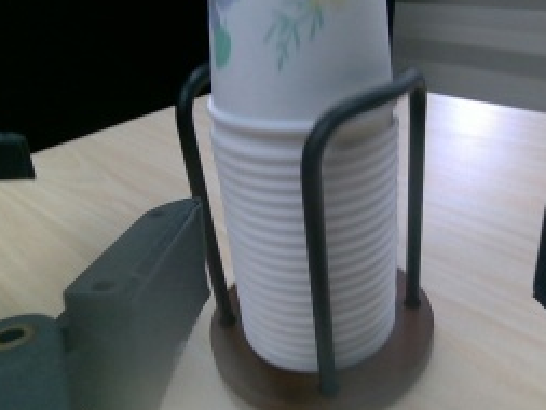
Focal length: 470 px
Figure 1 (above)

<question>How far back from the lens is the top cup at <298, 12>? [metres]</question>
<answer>Close to 0.136 m.</answer>
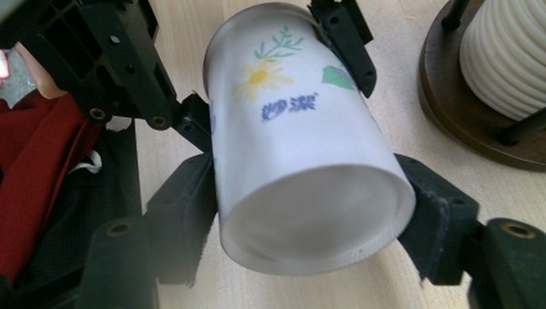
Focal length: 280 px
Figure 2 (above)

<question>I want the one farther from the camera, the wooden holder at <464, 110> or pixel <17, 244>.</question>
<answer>I think pixel <17, 244>.</answer>
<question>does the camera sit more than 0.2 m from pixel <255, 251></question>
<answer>No</answer>
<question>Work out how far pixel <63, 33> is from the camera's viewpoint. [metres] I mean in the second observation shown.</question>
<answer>Somewhere near 0.087 m.</answer>
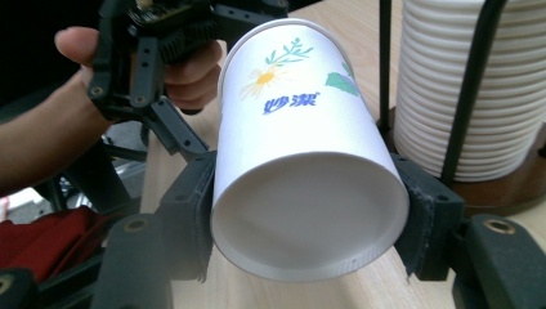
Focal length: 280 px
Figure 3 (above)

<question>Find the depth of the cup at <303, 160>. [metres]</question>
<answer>0.056 m, roughly.</answer>
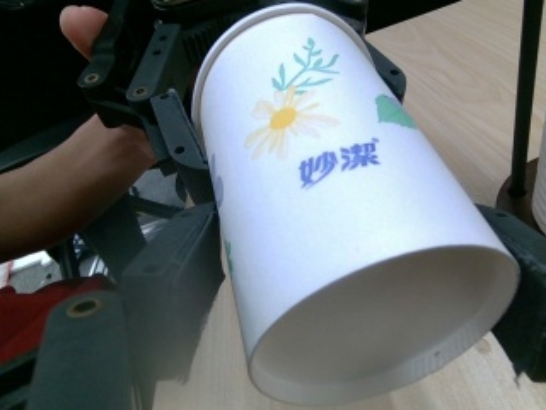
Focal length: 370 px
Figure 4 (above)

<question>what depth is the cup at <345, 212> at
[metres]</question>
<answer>0.061 m.</answer>
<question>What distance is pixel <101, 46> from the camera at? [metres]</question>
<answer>Looks like 0.148 m.</answer>
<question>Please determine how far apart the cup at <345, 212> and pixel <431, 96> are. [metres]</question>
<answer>It comes to 0.281 m.</answer>
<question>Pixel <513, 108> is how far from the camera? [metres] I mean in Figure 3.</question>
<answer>0.125 m from the camera.</answer>
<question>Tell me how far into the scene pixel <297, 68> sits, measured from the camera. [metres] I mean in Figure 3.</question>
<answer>0.076 m.</answer>
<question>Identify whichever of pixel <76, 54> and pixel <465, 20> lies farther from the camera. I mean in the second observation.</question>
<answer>The more distant is pixel <465, 20>.</answer>
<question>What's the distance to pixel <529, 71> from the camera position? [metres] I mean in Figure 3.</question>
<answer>0.113 m.</answer>
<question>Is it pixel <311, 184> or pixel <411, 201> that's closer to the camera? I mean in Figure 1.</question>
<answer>I'd say pixel <311, 184>.</answer>
